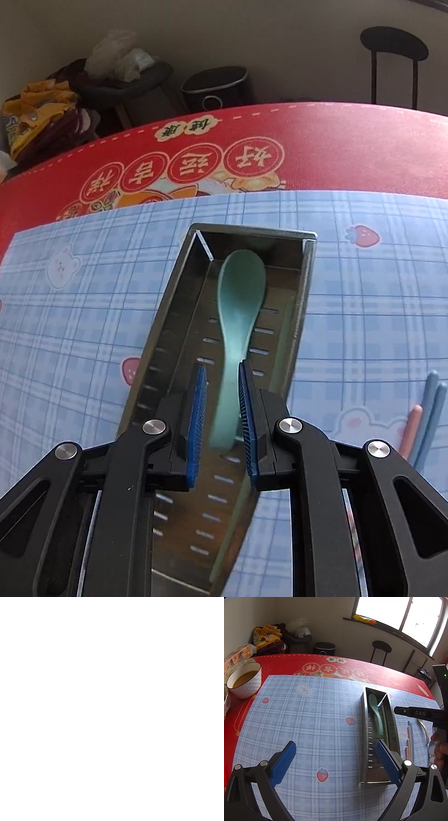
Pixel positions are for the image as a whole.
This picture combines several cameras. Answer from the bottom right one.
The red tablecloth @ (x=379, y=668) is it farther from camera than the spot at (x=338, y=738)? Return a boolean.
True
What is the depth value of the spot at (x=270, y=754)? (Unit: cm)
19.5 centimetres
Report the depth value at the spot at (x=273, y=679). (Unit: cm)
34.4 centimetres
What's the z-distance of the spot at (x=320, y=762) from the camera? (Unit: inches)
8.3 inches
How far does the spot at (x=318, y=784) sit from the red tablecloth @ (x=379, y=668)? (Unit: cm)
59.9 centimetres
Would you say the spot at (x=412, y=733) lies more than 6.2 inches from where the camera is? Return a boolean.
True
